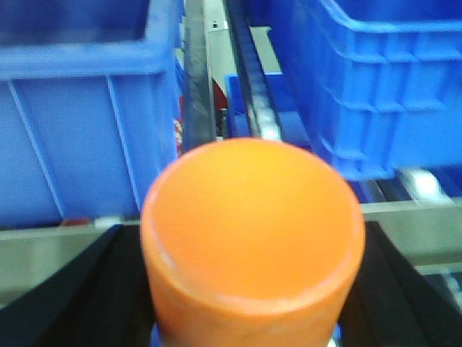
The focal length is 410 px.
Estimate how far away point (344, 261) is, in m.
0.077
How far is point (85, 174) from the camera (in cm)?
33.4
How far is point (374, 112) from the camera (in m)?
0.368
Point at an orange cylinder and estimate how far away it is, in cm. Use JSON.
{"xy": [253, 226], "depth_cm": 8.1}
